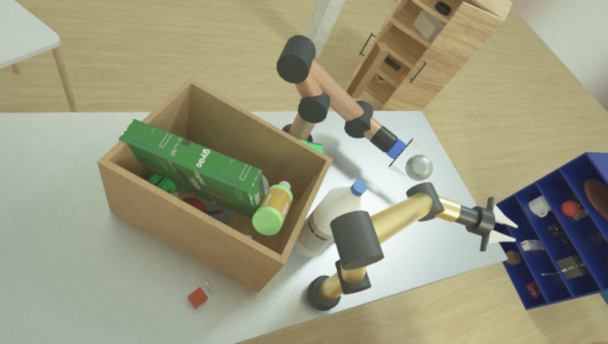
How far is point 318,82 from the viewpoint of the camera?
896mm

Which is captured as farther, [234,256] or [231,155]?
[231,155]

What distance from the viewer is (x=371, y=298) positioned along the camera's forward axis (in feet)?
2.976

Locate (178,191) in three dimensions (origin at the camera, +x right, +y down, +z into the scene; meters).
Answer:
(-0.329, 0.051, 0.880)

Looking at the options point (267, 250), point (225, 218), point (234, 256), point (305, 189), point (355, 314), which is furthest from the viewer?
point (355, 314)

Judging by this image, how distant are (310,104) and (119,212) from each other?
0.538 metres

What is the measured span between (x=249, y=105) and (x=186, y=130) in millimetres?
1102

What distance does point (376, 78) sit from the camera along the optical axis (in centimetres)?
256.7

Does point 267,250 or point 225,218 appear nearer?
point 267,250

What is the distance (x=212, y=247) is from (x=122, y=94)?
4.582 ft

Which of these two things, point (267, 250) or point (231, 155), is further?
point (231, 155)

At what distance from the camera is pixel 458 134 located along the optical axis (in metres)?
2.582

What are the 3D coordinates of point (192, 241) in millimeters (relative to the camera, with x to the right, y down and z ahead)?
(-243, 153, 736)

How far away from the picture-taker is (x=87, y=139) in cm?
87.6

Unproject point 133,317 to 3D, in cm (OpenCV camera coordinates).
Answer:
(-35.6, 30.4, 70.2)

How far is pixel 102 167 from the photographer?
634 millimetres

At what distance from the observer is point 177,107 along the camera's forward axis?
0.805 meters

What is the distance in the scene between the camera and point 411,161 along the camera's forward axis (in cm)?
106.3

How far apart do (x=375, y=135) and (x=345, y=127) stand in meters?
0.097

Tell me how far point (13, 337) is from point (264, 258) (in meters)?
0.483

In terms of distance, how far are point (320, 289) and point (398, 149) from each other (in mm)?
501

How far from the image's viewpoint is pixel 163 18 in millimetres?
2160

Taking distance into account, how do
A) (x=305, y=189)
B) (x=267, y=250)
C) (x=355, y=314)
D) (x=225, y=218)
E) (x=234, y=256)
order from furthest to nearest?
1. (x=355, y=314)
2. (x=305, y=189)
3. (x=225, y=218)
4. (x=234, y=256)
5. (x=267, y=250)
